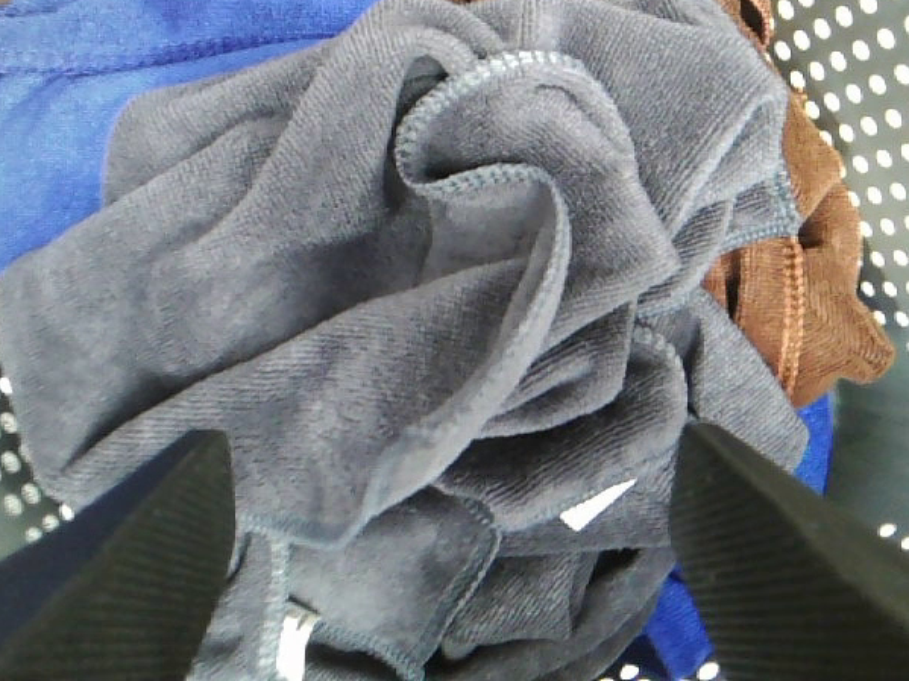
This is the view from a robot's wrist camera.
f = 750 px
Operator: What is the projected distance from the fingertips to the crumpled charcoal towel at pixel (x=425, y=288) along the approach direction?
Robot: 62 millimeters
